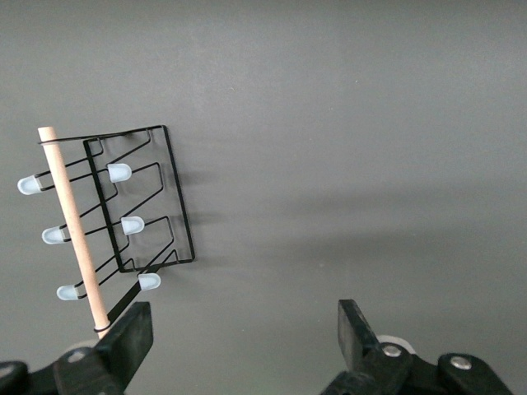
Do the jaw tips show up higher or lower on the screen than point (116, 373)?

higher

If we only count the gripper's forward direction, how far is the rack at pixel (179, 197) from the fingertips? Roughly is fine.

35 centimetres

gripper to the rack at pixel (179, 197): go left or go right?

left

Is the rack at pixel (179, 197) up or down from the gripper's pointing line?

up

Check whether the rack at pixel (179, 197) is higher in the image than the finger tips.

yes

